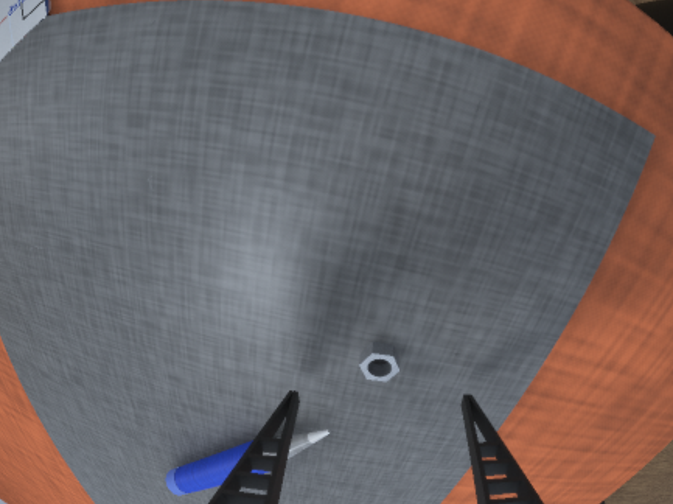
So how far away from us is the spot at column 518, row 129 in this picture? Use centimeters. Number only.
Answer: 9.4
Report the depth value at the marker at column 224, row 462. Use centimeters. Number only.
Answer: 15.7
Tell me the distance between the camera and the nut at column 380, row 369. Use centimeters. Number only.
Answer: 13.2
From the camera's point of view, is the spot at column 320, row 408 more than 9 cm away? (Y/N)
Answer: Y
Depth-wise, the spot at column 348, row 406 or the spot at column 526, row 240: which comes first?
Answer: spot at column 526, row 240
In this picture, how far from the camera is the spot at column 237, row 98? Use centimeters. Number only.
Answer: 10.0
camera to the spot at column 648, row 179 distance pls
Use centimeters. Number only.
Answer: 9.3
